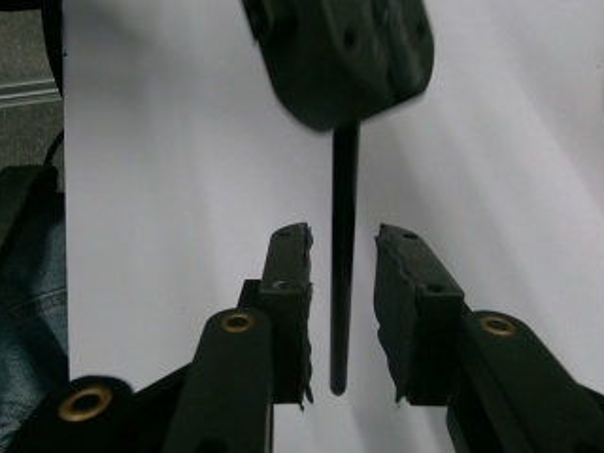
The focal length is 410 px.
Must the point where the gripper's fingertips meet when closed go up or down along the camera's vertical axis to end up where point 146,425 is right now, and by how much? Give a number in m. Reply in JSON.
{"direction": "down", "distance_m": 0.023}

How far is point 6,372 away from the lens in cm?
23.2

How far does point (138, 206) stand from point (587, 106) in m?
0.248

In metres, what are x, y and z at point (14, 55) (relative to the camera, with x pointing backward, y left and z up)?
(-1.007, 0.713, 0.424)

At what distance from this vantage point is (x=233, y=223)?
18.7 centimetres

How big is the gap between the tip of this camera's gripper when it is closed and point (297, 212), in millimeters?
80

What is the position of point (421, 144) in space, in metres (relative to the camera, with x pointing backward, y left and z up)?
(-0.213, -0.062, 0.043)

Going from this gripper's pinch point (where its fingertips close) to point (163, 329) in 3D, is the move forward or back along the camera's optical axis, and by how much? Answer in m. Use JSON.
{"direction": "forward", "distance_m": 0.051}

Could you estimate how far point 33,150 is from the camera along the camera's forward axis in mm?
888

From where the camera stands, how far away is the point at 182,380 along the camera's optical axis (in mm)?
64

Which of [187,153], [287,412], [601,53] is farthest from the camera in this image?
[601,53]

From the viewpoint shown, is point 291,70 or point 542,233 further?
point 542,233

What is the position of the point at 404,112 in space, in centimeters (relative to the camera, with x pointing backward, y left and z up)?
(-22.3, -5.6, 6.2)

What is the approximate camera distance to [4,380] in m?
0.230

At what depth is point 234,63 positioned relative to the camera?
0.765 feet

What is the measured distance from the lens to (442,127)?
0.219 metres

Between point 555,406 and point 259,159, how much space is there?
171 millimetres

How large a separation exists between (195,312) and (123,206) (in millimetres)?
62

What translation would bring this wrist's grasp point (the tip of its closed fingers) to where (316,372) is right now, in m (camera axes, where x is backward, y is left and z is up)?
(-0.047, 0.003, -0.050)

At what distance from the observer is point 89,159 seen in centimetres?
19.7

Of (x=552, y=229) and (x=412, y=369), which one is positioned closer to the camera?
(x=412, y=369)

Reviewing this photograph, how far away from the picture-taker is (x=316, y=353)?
0.533 ft

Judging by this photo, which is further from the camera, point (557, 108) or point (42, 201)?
point (42, 201)

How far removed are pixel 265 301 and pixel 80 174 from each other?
0.159 m

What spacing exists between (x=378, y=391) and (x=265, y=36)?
0.430 ft

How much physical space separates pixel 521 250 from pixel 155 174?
17.5 cm

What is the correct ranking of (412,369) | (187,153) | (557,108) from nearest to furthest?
1. (412,369)
2. (187,153)
3. (557,108)
